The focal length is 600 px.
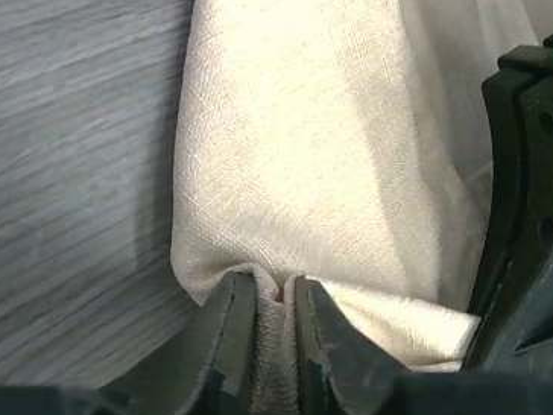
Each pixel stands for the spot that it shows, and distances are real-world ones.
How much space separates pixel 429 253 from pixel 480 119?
6.1 centimetres

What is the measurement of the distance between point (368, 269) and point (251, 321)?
0.085 meters

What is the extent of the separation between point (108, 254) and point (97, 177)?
20 millimetres

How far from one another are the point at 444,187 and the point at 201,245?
9.7cm

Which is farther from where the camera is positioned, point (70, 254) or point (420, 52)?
point (420, 52)

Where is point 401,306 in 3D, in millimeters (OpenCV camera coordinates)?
(40, 31, 189)

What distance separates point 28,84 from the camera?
139mm

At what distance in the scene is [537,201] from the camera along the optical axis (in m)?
0.178

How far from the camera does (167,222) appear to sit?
160mm

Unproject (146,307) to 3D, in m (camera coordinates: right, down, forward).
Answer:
(-0.034, 0.026, 0.157)

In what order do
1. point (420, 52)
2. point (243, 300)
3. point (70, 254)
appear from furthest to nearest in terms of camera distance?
point (420, 52) > point (70, 254) > point (243, 300)

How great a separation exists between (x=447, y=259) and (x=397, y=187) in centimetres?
3.4

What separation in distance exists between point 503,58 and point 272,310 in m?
0.118

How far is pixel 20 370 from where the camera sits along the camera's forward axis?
0.140m

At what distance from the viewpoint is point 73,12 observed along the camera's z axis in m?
0.144

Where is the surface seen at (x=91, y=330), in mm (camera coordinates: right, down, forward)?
(-46, 31, 149)

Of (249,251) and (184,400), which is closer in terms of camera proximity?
(184,400)

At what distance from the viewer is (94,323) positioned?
0.150 meters

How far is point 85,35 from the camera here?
146mm

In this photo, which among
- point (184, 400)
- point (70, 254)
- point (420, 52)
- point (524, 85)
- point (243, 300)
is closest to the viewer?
point (184, 400)

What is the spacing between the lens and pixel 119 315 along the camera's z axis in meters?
0.153

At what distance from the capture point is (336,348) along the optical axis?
0.309 feet

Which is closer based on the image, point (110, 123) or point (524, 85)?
point (110, 123)
